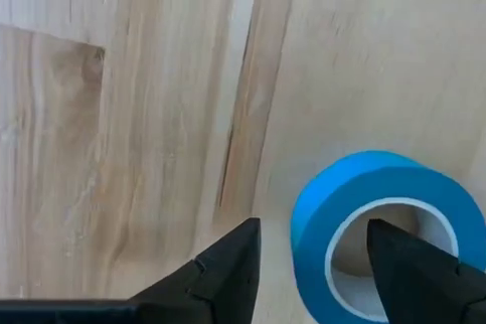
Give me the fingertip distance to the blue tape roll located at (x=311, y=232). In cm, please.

1.0 cm.

